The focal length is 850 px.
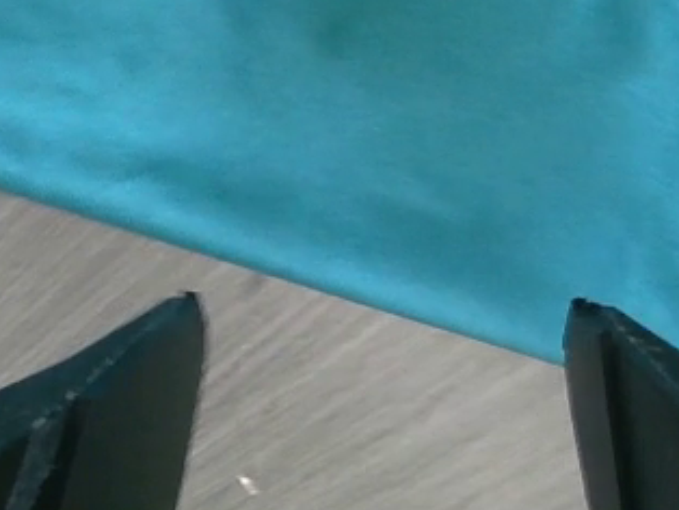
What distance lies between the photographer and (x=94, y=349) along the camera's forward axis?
12.0 centimetres

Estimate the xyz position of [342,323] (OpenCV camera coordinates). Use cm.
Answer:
(0.1, 1.8, 22.5)

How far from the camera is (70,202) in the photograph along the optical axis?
21.5 cm

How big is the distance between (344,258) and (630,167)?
0.231 feet

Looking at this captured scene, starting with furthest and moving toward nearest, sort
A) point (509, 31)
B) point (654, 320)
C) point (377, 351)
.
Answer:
point (377, 351) > point (654, 320) > point (509, 31)

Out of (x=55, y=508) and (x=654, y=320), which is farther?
(x=654, y=320)

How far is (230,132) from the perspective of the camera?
19.5cm

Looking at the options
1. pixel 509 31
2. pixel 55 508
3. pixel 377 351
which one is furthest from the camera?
pixel 377 351

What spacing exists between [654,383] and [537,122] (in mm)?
88

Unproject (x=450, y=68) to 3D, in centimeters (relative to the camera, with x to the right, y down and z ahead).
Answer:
(2.4, -4.0, 17.9)

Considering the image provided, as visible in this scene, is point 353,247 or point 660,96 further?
point 353,247

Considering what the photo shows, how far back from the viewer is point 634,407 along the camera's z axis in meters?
0.12

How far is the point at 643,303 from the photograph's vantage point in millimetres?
197

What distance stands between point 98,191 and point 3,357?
0.07 metres

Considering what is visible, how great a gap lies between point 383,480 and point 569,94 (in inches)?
5.16

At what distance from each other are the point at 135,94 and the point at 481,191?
81 mm

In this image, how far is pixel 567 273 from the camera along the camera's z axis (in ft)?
0.65

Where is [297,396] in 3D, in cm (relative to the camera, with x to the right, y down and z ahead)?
(-1.1, 4.0, 24.1)

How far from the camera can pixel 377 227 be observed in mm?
201

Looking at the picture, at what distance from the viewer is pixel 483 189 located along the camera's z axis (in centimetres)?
19.1

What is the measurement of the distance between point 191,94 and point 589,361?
0.346 ft

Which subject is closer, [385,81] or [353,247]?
[385,81]

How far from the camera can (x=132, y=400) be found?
116 mm
